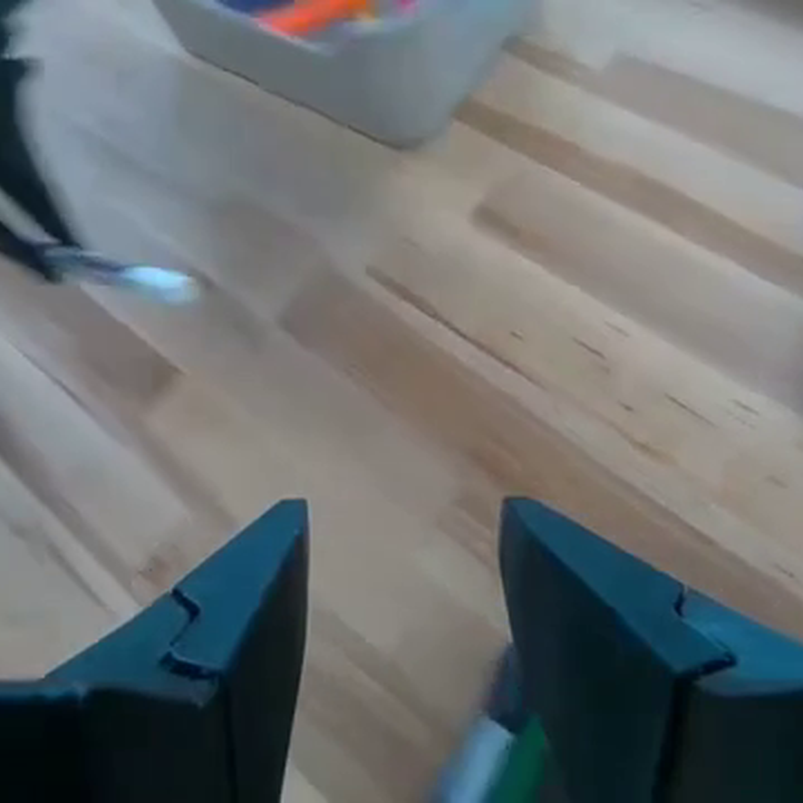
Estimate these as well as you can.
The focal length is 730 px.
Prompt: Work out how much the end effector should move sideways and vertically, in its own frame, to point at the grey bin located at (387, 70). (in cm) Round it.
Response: right: 1 cm, then up: 8 cm

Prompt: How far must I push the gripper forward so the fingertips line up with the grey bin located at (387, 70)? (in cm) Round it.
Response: 22 cm

